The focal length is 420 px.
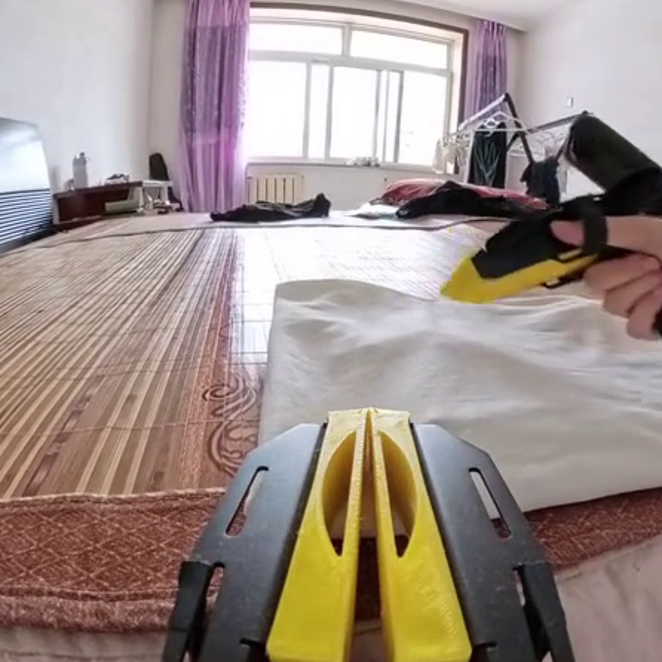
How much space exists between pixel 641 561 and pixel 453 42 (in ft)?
22.77

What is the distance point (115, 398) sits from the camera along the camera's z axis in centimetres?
35.6

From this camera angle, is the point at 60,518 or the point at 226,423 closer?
the point at 60,518

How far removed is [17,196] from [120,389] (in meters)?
2.77

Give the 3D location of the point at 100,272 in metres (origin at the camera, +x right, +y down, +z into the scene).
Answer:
(-0.560, -0.160, 0.950)

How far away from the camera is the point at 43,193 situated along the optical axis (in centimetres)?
259.1

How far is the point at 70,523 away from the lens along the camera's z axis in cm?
20.2

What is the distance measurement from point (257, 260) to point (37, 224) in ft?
8.01

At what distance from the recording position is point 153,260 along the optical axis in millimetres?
1045

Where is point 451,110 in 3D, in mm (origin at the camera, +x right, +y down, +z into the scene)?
(1659, -3253, 5590)

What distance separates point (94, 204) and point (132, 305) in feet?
9.64

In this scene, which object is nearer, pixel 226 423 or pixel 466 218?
pixel 226 423

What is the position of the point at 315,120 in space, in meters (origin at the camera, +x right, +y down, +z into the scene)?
(-0.249, -2.912, 5.530)

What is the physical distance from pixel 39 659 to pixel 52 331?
51.3 centimetres

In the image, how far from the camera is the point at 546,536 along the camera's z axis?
19.7 centimetres

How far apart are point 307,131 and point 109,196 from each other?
3334 millimetres

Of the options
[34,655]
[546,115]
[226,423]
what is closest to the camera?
[34,655]

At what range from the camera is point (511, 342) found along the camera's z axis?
425 mm

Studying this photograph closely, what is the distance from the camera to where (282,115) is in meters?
5.44

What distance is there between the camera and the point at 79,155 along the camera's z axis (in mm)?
2971

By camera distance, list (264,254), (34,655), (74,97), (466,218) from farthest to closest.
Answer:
(74,97) > (466,218) > (264,254) > (34,655)

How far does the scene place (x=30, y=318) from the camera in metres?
0.61

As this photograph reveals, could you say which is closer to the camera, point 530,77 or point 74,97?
point 74,97
